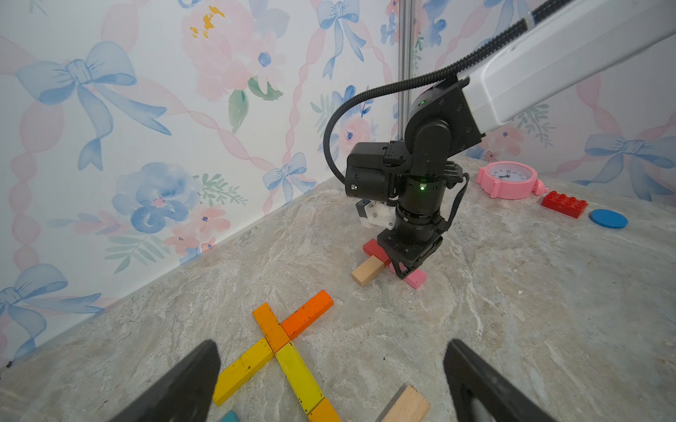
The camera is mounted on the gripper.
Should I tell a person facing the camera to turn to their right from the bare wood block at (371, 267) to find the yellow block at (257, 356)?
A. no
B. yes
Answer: B.
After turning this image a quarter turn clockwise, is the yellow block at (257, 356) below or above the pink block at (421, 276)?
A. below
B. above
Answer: B.
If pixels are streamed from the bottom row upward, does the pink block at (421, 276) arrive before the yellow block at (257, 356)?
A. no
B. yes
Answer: A.
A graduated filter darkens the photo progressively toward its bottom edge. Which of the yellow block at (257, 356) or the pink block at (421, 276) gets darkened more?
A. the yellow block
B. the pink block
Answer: A.
